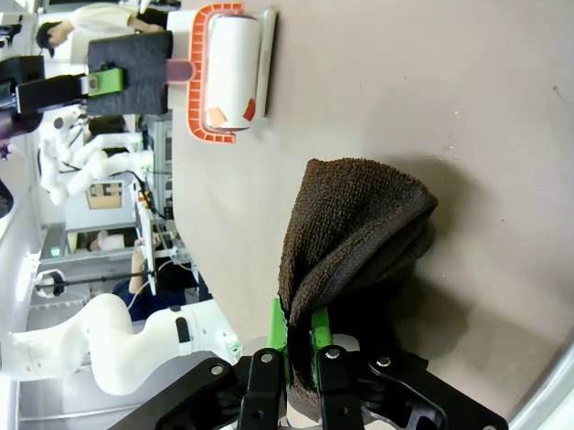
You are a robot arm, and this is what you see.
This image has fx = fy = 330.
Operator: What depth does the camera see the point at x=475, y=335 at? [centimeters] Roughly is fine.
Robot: Somewhere near 14 centimeters.
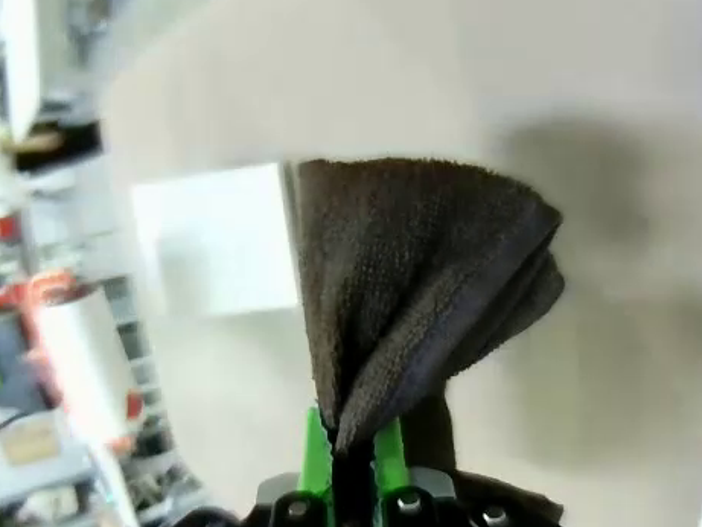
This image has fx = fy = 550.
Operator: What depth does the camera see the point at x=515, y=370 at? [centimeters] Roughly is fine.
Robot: Somewhere near 27 centimeters.
